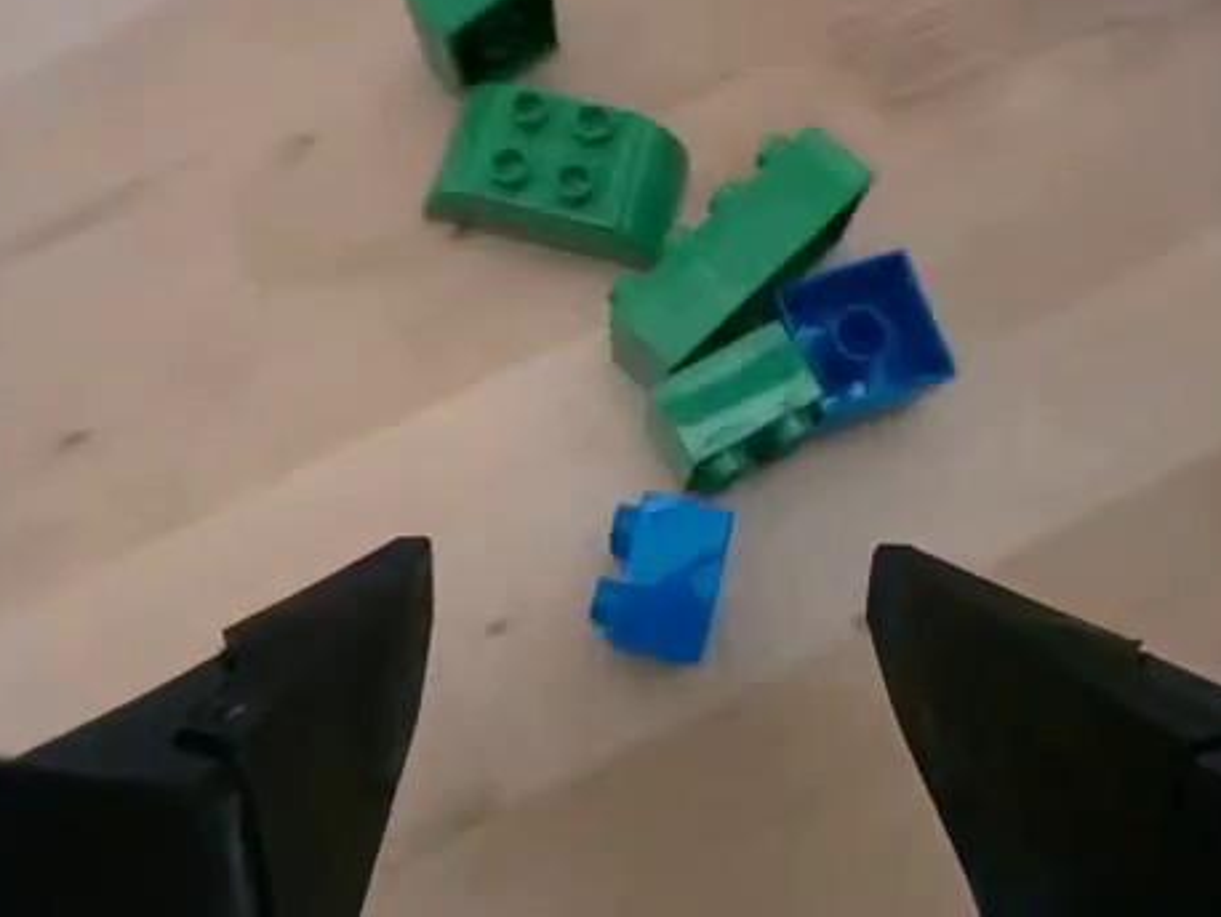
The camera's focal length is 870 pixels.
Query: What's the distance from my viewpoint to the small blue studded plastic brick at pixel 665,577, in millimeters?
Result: 170
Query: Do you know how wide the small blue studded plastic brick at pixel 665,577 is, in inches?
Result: 0.8
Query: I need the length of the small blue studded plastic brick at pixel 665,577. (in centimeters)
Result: 3.3
